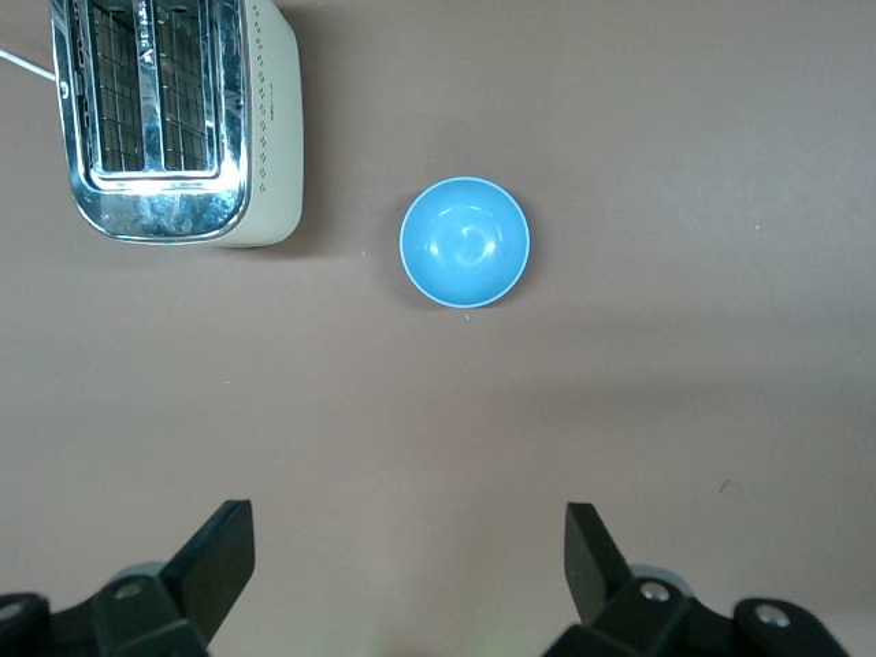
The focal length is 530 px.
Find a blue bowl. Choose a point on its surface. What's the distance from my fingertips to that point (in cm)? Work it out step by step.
Where the fingertips would meet: at (409, 534), depth ≈ 16.4 cm
Blue bowl: at (463, 242), depth ≈ 58.8 cm
Ahead = object depth - fingertip depth = 58.8 - 16.4 = 42.4 cm
Right of the fingertips ≈ 3.4 cm
Down from the fingertips ≈ -16.3 cm
Distance = √(ahead² + right² + down²) = √(42.4² + 3.4² + (-16.3)²) = 45.6 cm
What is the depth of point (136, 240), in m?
0.45
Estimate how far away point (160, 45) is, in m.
0.43
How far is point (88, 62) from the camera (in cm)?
42.3
